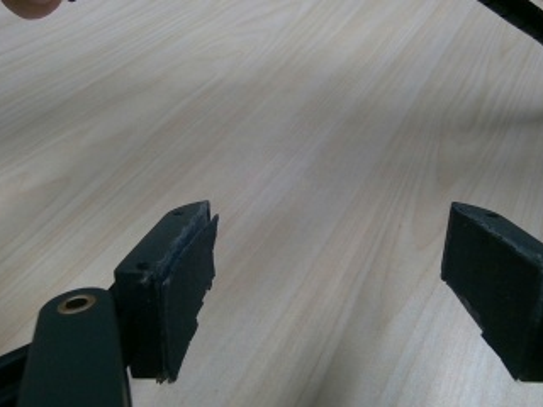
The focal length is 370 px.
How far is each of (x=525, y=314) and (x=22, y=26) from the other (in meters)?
0.359

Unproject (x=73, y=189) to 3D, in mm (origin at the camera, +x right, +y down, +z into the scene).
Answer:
(-99, -7, 191)

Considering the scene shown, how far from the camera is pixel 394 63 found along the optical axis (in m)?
0.258

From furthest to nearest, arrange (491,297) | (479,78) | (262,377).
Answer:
(479,78) > (262,377) > (491,297)

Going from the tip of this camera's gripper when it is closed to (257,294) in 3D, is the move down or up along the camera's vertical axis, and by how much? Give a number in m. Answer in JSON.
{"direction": "down", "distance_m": 0.030}

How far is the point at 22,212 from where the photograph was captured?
0.183m

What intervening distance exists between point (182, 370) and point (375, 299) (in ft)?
0.264

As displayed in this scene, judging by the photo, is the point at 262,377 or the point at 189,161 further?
the point at 189,161

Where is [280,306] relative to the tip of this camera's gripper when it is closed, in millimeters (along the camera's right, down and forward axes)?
(-14, 35, 39)

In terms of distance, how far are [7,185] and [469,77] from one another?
0.940ft

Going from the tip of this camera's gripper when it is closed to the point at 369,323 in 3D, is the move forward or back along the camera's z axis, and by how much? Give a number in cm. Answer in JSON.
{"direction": "forward", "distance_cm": 3.3}

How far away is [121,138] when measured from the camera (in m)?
0.214

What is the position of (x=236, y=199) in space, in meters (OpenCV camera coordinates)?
(-0.017, -0.002, 0.186)

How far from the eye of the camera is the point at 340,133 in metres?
0.214

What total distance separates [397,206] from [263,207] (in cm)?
6.7

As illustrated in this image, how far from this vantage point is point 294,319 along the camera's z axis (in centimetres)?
14.8

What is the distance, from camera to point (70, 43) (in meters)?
0.275

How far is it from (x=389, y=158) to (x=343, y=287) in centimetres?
8.4

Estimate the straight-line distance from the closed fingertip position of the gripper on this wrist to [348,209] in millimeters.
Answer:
71

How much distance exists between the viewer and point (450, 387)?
0.130m

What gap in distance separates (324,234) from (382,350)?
0.056 metres

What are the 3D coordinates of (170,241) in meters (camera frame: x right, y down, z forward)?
(-0.021, 0.008, 0.080)

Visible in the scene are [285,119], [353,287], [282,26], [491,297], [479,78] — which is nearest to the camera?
[491,297]

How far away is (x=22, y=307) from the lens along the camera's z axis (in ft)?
0.505

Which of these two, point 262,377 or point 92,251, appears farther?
point 92,251

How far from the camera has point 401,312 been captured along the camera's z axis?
0.485 feet
